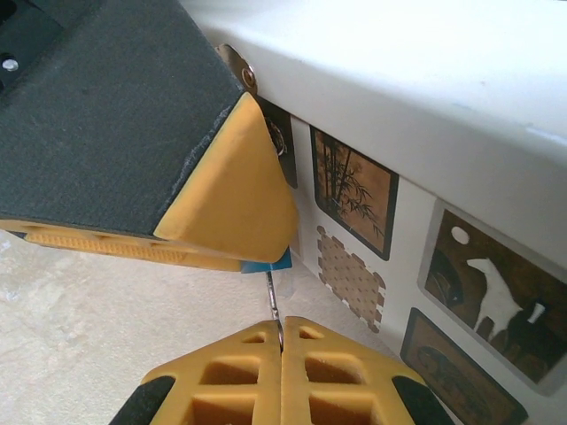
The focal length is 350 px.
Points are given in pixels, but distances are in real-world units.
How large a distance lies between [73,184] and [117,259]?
0.470ft

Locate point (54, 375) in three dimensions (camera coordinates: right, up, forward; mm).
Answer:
(-103, -75, 156)

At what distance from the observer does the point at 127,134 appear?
2.58 inches

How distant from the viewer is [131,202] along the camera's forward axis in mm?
64

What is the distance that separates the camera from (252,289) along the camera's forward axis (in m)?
0.17

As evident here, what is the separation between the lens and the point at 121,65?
0.216 feet

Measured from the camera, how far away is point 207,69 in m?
0.07

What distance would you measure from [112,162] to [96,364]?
5.25 inches

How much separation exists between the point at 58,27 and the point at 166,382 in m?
0.07

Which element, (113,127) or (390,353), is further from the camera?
(390,353)

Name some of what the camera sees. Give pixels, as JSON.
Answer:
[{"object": "key", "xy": [272, 297]}, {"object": "padlock", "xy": [266, 263]}]

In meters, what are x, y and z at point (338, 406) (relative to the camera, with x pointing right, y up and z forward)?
(0.010, -0.034, 0.060)

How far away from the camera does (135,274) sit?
0.601 feet

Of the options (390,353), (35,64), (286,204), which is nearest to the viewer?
(35,64)

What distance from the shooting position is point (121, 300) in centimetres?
17.5

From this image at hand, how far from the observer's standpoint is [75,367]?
15.8 cm

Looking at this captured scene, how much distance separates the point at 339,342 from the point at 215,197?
0.04 meters

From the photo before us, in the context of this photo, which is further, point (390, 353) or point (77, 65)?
point (390, 353)
